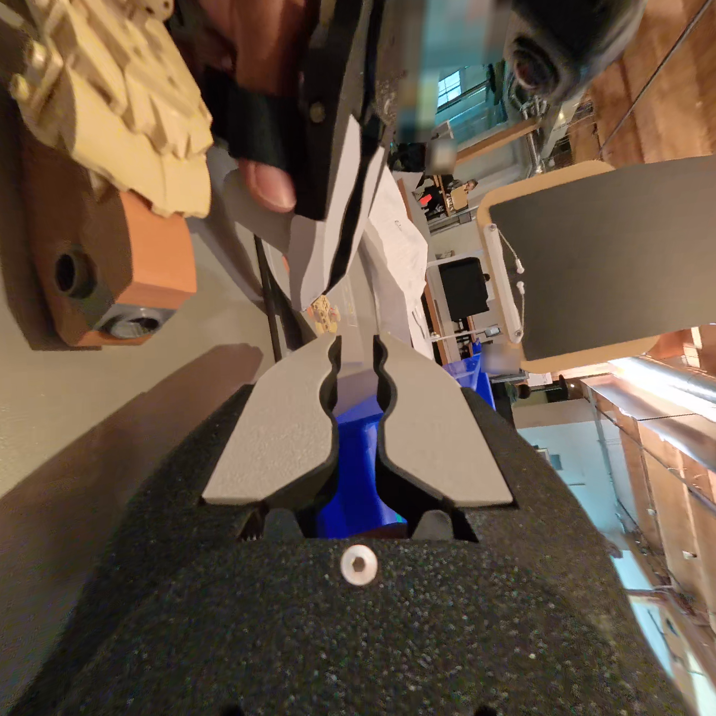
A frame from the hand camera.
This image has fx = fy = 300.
1. In three-dimensional space, how far apart are the spot at pixel column 121, row 652 and the blue bin at column 356, row 445 in metres?
0.114 m.
2. What's the spatial distance between the spot at pixel column 286, row 329 and the booklet at column 348, row 302 in metres?
0.109 m.
3. Is the blue bin at column 356, row 445 in front of the booklet at column 348, row 302, as seen from the camera? Yes or no?
Yes.
